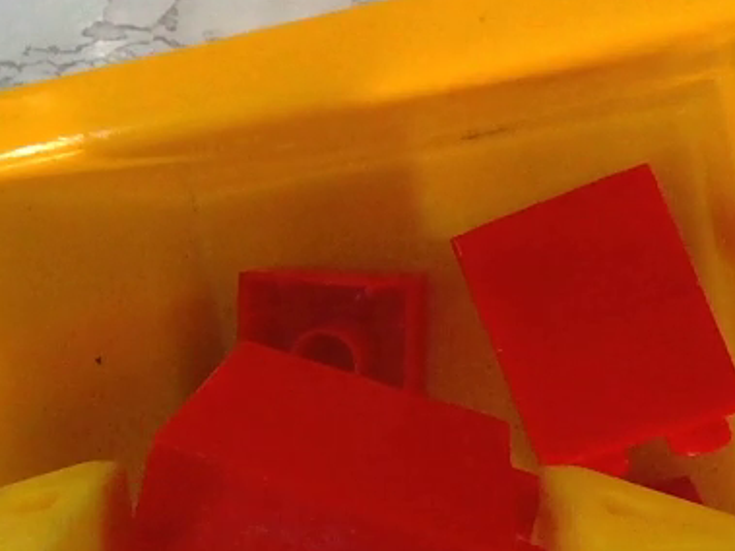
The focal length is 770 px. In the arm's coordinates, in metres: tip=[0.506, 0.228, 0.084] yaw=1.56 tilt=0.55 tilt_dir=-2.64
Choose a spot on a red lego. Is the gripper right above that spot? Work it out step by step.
Red lego: at (326, 534)
Where the gripper would land: (330, 504)
Offset right in the picture ≈ 0.003 m
Offset up in the picture ≈ 0.001 m
Picture right, in the arm's axes = (cos(yaw), sin(yaw)) = (cos(1.56), sin(1.56)) = (0.011, 1.000)
Picture up, in the arm's axes = (-sin(yaw), cos(yaw)) = (-1.000, 0.011)
Move = offset right × picture right + offset up × picture up = 0.003 × (0.011, 1.000) + 0.001 × (-1.000, 0.011) = (-0.001, 0.003) m
New position = tip + move = (0.506, 0.228) + (-0.001, 0.003) = (0.505, 0.231) m
Length of the move = √((-0.001)² + 0.003²) = 0.003 m
Lined up (within 0.02 m)? 0.003 < 0.02, so yes
